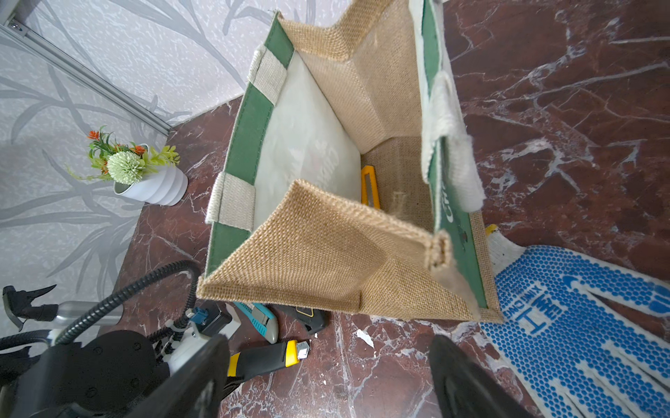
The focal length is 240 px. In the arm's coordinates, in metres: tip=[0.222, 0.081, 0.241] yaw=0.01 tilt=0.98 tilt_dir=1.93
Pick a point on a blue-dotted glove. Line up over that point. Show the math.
Blue-dotted glove: pixel (592, 364)
Spot straight below the gripper: (417, 332)
Gap right in the image ~ 0.149 m
Gap up in the image ~ -0.021 m
Image right, in the arm's axes = (cos(yaw), sin(yaw)) = (cos(0.01), sin(0.01)) = (1.000, 0.010)
Image up, in the arm's axes = (-sin(yaw), cos(yaw)) = (-0.010, 1.000)
Move = gap right * image right + gap up * image up = 0.149 * (1.000, 0.010) + (-0.021) * (-0.010, 1.000) = (0.149, -0.020) m
Goal = tip + move = (0.222, 0.081) + (0.149, -0.020) = (0.371, 0.061) m
Distance to move = sqrt(0.149**2 + (-0.020)**2) = 0.150 m
Already lined up (within 0.02 m)? 0.150 >= 0.02, so no
